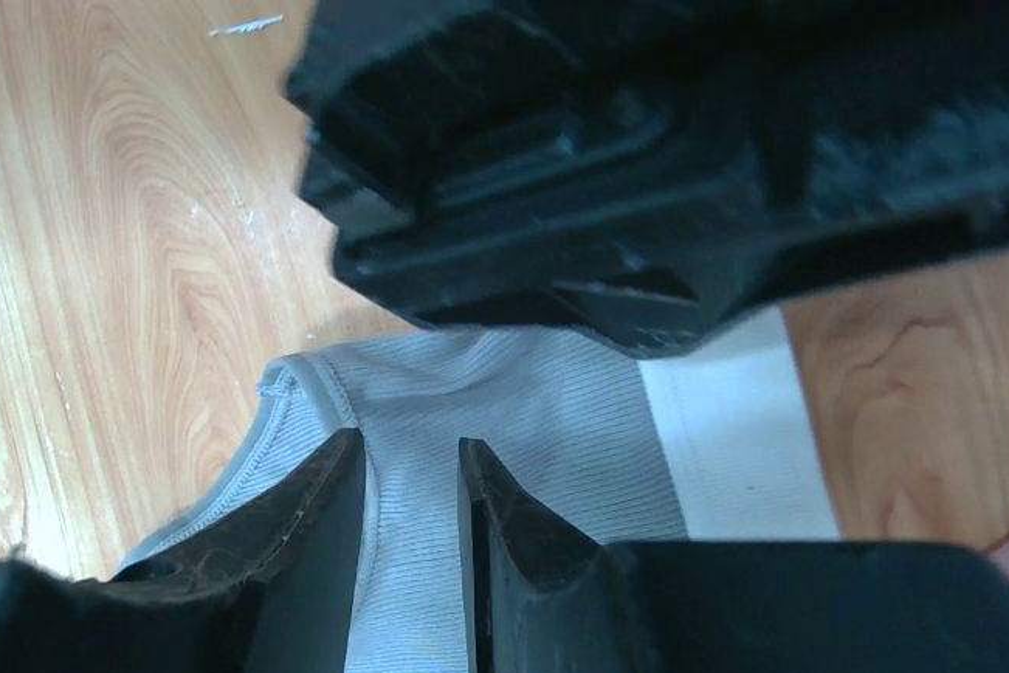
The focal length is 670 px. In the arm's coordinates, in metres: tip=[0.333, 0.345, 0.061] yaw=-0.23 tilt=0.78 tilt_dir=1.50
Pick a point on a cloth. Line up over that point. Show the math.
Cloth: at (526, 388)
Going straight down, the gripper lands at: (431, 423)
Offset right in the image ≈ 0.025 m
Offset up in the image ≈ 0.009 m
Image right, in the arm's axes = (cos(yaw), sin(yaw)) = (cos(-0.23), sin(-0.23)) = (0.974, -0.228)
Image up, in the arm's axes = (-sin(yaw), cos(yaw)) = (0.228, 0.974)
Move = offset right * image right + offset up * image up = 0.025 * (0.974, -0.228) + 0.009 * (0.228, 0.974) = (0.026, 0.003) m
Goal = tip + move = (0.333, 0.345) + (0.026, 0.003) = (0.359, 0.348) m
Length of the move = sqrt(0.026^2 + 0.003^2) = 0.026 m
Lined up already (within 0.02 m)? 0.026 >= 0.02, so no
